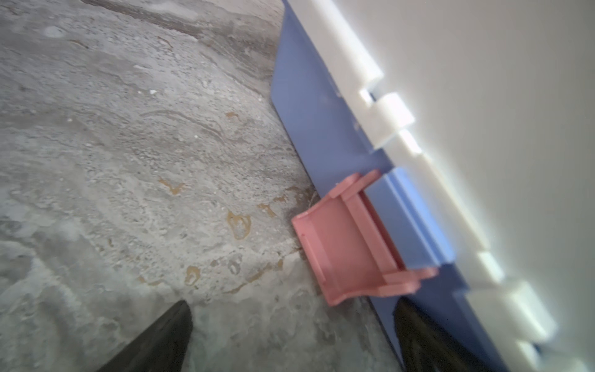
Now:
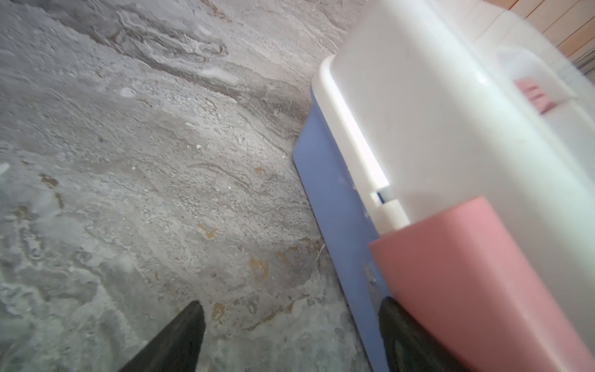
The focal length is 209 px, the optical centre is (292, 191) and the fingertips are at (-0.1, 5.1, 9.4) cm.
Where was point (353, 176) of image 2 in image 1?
[336, 78]
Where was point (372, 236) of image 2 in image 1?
[365, 151]
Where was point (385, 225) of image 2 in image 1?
[380, 128]
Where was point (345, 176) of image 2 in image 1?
[327, 86]
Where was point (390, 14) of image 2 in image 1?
out of view
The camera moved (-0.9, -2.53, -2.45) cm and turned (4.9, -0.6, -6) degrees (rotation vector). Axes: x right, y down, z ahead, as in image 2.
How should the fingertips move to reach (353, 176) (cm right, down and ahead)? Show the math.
Match in image 1: (336, 78)
Lens distortion: small
Corrected for the turn = (336, 78) rotated by (-4.9, 0.6, 6) degrees = (347, 105)
Shift in y = 105 - 176 = -71 px
Pixels from centre = 105 - 191 = -86 px
Depth = (focal length × move down - pixels from centre × move ahead) / shift = (209 × (-2.53) - (-86) × (-2.45)) / (-71) = (-528.77 - 210.7) / (-71) = -739.47 / (-71) = 10.4 cm
Right of the camera = (x - centre x) × depth / focal length = (353 - 292) × 10.4 / 209 = 3.0 cm
Down from the camera = (y - centre y) × depth / focal length = (176 - 191) × 10.4 / 209 = -0.7 cm
From the fingertips = (right, down, depth) - fingertips = (3.0, -0.7, 10.4) - (-0.1, 5.1, 9.4) = (3.1, -5.8, 1.0) cm
Between the fingers? no
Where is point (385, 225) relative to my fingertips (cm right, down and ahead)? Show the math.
Match in image 1: (380, 128)
Lens distortion: small
Corrected for the turn = (380, 128) rotated by (-4.9, 0.6, 6) degrees = (386, 156)
Shift in y = 156 - 225 = -69 px
Pixels from centre = 156 - 191 = -35 px
Depth = (focal length × move down - pixels from centre × move ahead) / shift = (209 × (-2.53) - (-35) × (-2.45)) / (-69) = (-528.77 - 85.75) / (-69) = -614.52 / (-69) = 8.9 cm
Right of the camera = (x - centre x) × depth / focal length = (385 - 292) × 8.9 / 209 = 4.0 cm
Down from the camera = (y - centre y) × depth / focal length = (225 - 191) × 8.9 / 209 = 1.4 cm
From the fingertips = (right, down, depth) - fingertips = (4.0, 1.4, 8.9) - (-0.1, 5.1, 9.4) = (4.1, -3.7, -0.5) cm
Between the fingers? no
